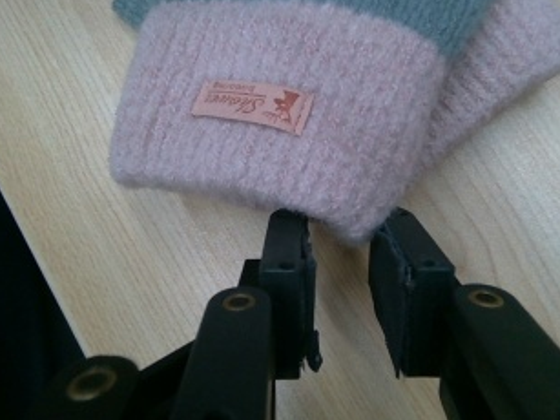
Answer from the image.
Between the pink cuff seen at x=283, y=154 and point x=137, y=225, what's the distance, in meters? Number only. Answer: 0.065
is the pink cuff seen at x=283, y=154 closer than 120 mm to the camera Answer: Yep.
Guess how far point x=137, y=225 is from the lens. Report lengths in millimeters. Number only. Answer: 134
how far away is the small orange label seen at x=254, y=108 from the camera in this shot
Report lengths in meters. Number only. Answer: 0.095
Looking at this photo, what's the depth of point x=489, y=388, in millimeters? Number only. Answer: 53
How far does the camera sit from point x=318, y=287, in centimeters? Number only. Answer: 12.0
